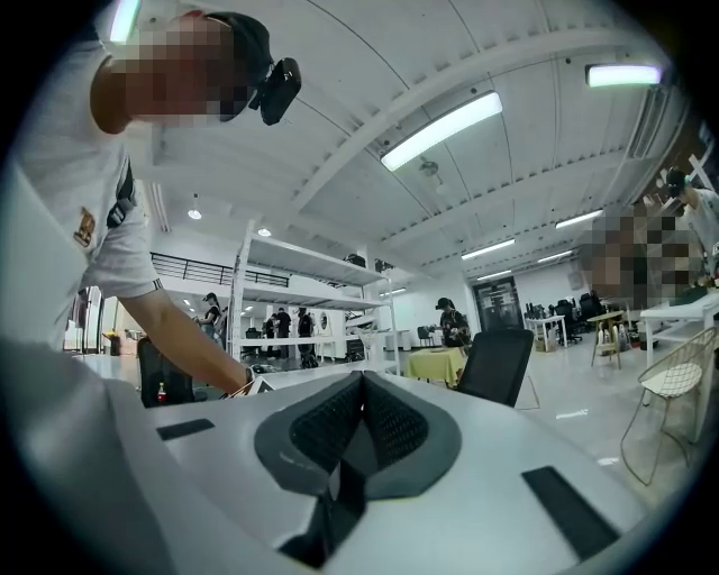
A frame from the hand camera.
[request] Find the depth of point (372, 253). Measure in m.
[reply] 3.38
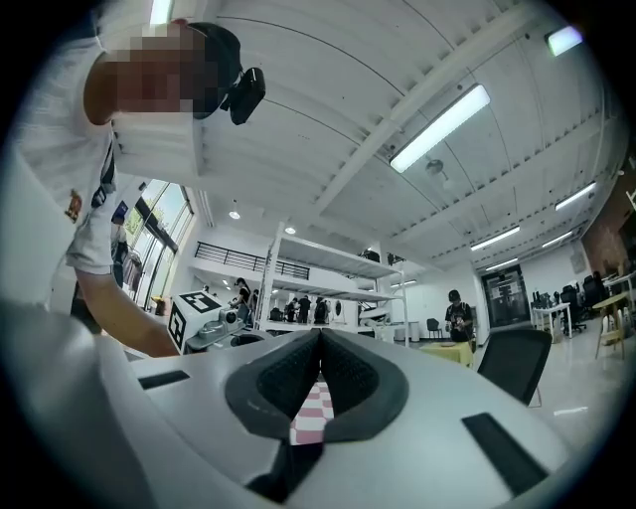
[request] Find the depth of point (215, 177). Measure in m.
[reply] 1.83
